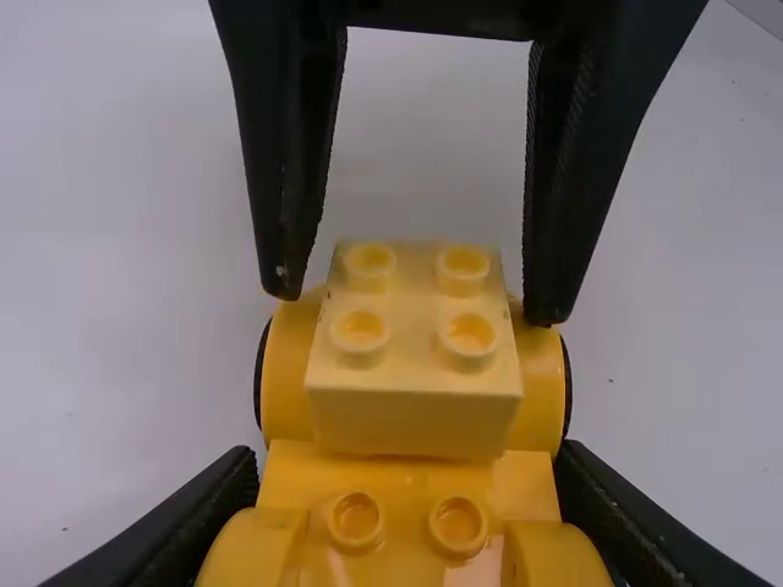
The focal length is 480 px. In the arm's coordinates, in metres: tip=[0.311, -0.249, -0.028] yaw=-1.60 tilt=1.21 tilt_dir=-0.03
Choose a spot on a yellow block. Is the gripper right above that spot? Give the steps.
Yellow block: at (411, 373)
Going straight down, the gripper lands at: (404, 471)
Gap right in the image ≈ 0.001 m
Gap up in the image ≈ 0.003 m
Image right, in the arm's axes = (cos(yaw), sin(yaw)) = (cos(-1.60), sin(-1.60)) = (-0.029, -1.000)
Image up, in the arm's axes = (-sin(yaw), cos(yaw)) = (1.000, -0.029)
Move = gap right * image right + gap up * image up = 0.001 * (-0.029, -1.000) + 0.003 * (1.000, -0.029) = (0.003, -0.001) m
Target = tip + move = (0.311, -0.249) + (0.003, -0.001) = (0.314, -0.250) m
Distance to move = sqrt(0.003^2 + (-0.001)^2) = 0.003 m
Lined up (within 0.02 m)? 0.003 < 0.02, so yes
